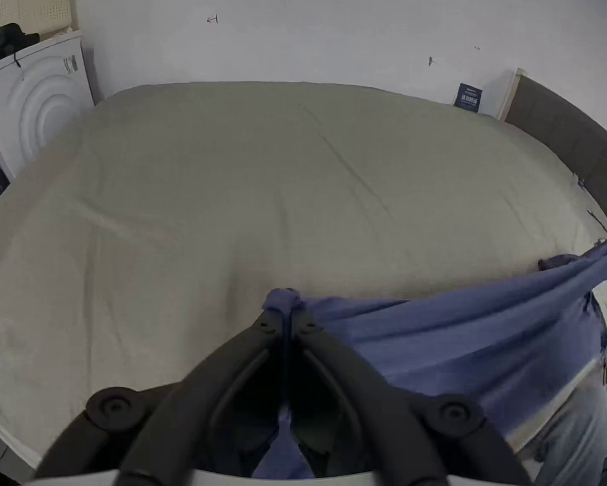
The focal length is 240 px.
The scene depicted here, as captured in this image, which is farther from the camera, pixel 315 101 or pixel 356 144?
pixel 315 101

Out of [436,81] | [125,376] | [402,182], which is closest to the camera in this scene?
[125,376]

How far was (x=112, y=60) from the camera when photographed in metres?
0.628

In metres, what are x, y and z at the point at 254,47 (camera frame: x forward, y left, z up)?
(0.733, 0.187, 0.778)

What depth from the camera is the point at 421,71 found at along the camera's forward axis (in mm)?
839

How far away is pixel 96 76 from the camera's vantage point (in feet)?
2.161

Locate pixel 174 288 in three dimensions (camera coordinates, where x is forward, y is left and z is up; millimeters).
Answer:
(236, 138, -53)

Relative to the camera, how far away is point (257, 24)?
66.2 cm

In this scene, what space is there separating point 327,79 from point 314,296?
97.6 centimetres

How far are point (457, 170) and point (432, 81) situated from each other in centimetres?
78.8

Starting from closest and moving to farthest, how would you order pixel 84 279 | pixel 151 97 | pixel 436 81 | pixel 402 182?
pixel 84 279 → pixel 402 182 → pixel 151 97 → pixel 436 81

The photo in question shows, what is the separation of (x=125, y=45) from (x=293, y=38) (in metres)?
0.754

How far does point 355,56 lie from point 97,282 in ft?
3.662

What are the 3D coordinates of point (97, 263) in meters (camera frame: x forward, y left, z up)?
(0.232, 0.258, -0.035)

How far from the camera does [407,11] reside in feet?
2.047

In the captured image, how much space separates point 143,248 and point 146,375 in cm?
15.5

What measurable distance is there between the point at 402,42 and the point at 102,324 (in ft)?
4.173

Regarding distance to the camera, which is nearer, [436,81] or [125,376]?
[125,376]

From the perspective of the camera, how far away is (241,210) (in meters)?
0.312

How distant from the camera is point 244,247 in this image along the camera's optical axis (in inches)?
10.94

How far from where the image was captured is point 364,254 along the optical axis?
28.8 cm

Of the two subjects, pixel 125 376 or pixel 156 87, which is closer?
pixel 125 376

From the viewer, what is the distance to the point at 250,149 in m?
0.414
